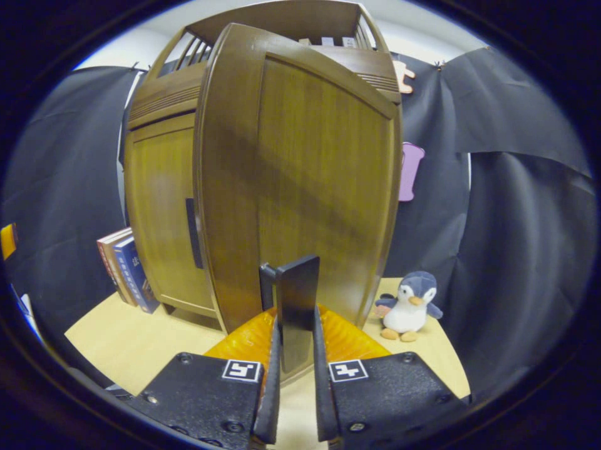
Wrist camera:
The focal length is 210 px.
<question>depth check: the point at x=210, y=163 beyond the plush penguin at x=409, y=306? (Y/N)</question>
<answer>N</answer>
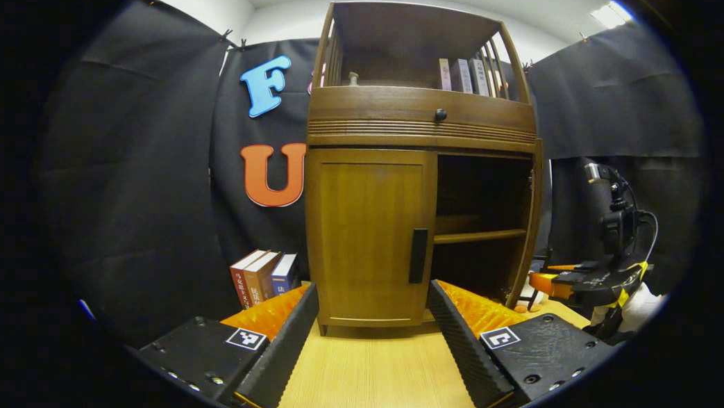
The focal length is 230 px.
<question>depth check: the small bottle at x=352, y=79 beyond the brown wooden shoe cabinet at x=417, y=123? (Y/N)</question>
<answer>Y</answer>
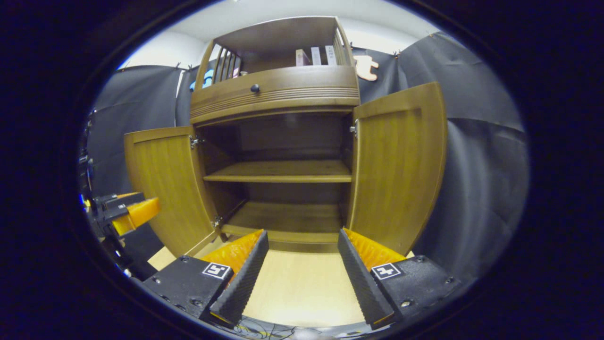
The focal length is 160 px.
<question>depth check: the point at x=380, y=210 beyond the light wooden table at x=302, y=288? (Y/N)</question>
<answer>N</answer>
